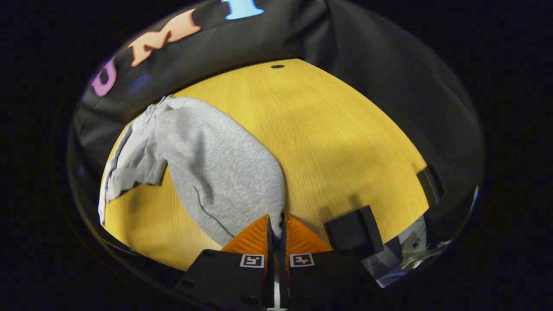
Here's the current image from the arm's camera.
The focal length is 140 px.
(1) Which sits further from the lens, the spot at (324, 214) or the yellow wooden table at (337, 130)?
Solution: The yellow wooden table at (337, 130) is the farther one.
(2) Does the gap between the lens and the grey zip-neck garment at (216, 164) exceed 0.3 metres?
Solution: no
